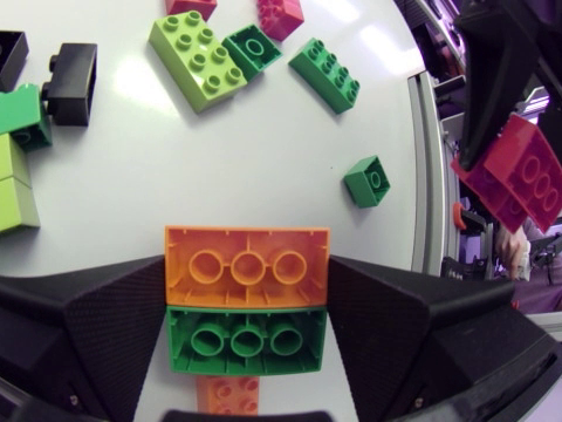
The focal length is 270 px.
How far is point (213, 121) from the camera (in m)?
0.157
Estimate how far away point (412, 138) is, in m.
0.296
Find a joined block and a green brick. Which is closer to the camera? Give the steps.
Joined block: at (235, 267), depth ≈ 10.3 cm
Green brick: at (204, 70), depth ≈ 13.7 cm
Compare the depths: 10.3 < 13.7
Closer to the camera: joined block
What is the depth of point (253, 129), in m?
0.170
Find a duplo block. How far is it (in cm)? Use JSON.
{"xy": [253, 52], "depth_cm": 16.3}
